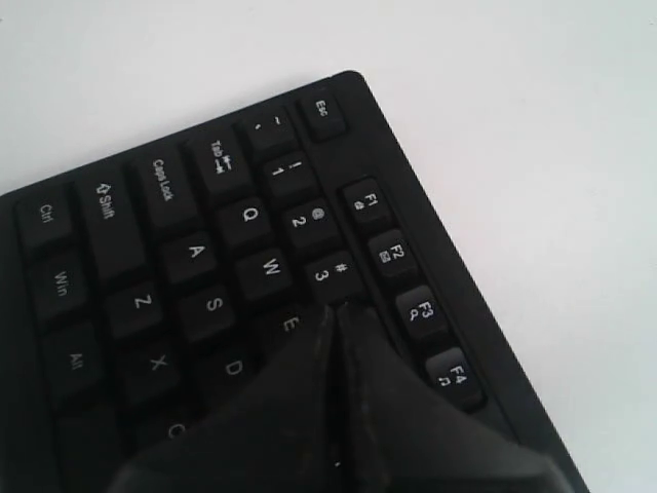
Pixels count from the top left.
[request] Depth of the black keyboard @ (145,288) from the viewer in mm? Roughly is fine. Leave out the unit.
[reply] 155
